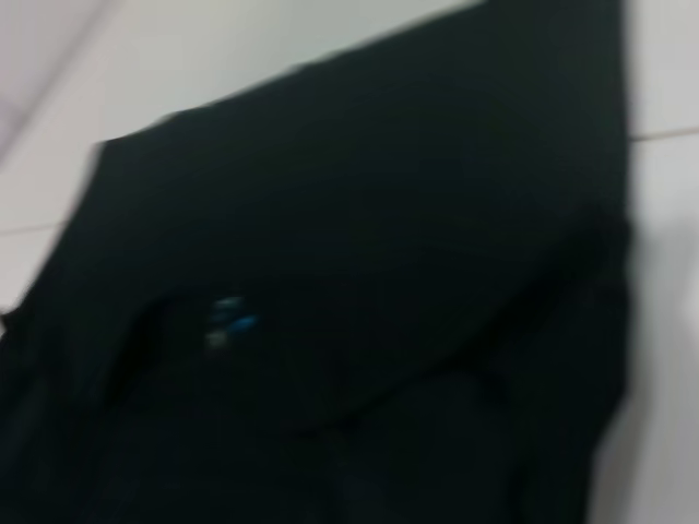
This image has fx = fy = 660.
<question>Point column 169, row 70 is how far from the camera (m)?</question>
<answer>0.813</answer>
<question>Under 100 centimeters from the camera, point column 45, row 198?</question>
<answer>yes</answer>
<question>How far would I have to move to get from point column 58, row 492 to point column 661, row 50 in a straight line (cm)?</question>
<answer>47.2</answer>
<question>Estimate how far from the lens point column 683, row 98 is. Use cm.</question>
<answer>36.4</answer>
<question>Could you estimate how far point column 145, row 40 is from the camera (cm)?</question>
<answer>93.0</answer>
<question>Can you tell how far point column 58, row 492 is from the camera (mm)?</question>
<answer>443</answer>
